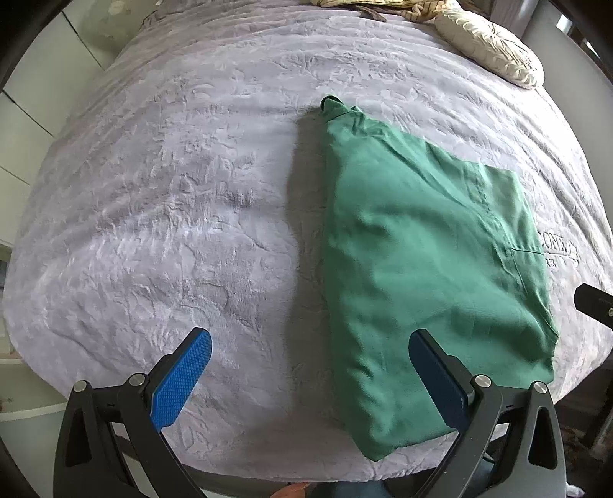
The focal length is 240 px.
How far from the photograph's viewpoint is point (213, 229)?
8.60 inches

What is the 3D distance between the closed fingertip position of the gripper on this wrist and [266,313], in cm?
7.6

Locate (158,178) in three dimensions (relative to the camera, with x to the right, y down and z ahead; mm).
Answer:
(-183, -100, 237)

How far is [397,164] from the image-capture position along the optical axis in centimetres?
18.9

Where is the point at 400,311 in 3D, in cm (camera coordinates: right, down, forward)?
(6.5, 3.6, 15.3)

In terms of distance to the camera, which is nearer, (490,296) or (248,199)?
(490,296)

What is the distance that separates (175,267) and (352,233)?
17.0cm

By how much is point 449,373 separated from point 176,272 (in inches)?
9.02

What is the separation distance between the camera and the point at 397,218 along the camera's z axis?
17.3 cm

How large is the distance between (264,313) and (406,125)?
0.272 metres

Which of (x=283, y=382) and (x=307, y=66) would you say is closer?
(x=283, y=382)

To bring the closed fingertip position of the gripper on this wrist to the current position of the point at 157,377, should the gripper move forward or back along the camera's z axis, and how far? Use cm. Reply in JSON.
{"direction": "back", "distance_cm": 6.9}

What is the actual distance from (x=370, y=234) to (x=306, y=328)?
0.093 metres

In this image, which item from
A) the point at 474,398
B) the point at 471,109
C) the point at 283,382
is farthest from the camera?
the point at 471,109

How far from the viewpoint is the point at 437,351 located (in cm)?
7.9

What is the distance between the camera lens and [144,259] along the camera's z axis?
21.0 cm

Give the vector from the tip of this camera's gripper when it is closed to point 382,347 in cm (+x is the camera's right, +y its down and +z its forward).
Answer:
(5.2, 2.6, 1.8)

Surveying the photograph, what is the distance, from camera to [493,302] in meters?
0.149

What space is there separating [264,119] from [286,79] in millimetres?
98

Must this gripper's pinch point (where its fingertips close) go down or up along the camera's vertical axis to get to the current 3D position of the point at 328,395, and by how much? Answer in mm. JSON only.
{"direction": "down", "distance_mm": 80}

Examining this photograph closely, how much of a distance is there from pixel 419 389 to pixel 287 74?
0.422 meters

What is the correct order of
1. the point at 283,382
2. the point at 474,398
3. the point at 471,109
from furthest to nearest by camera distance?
the point at 471,109
the point at 283,382
the point at 474,398

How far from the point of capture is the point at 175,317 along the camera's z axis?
0.195m

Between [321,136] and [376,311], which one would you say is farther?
[321,136]

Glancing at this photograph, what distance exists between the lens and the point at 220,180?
23.4 cm

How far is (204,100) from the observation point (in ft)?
0.882

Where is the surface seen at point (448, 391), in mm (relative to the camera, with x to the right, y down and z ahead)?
(49, 46, 62)
